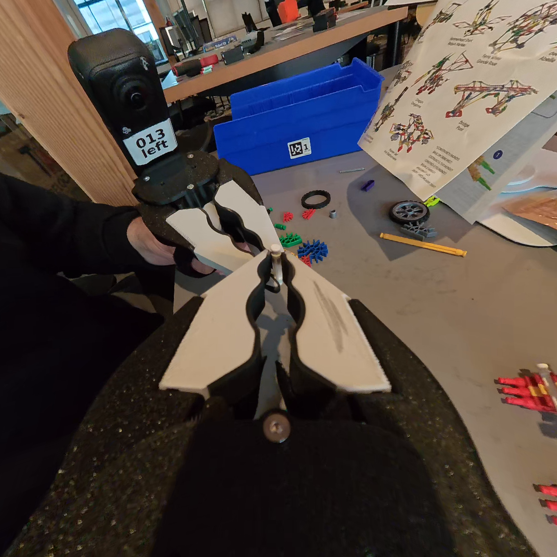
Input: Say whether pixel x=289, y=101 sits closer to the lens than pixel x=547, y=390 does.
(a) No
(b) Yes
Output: (a) No
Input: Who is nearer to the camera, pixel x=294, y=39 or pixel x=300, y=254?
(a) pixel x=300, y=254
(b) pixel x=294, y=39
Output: (a) pixel x=300, y=254
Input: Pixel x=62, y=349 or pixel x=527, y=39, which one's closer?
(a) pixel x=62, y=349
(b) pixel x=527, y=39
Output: (b) pixel x=527, y=39
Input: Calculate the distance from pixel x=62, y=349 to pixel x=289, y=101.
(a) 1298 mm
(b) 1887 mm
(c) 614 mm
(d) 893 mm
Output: (c) 614 mm
